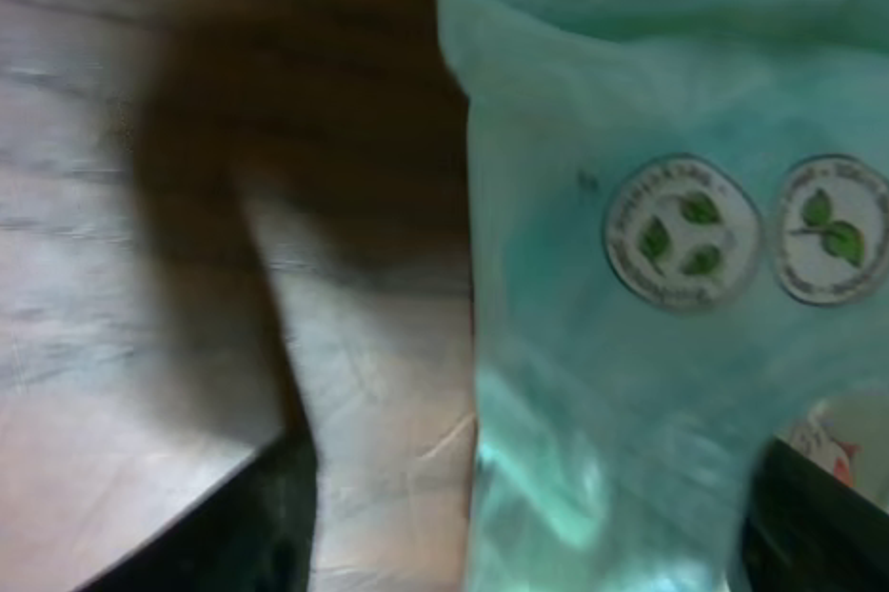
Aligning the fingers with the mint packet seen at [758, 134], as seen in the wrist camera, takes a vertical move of 5.1 cm up.
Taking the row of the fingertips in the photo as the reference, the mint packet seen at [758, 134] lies above it.
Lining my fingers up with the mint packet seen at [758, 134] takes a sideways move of 3.4 cm to the right.
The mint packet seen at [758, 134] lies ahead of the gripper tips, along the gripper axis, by 0.7 cm.
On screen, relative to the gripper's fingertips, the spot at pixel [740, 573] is lower.
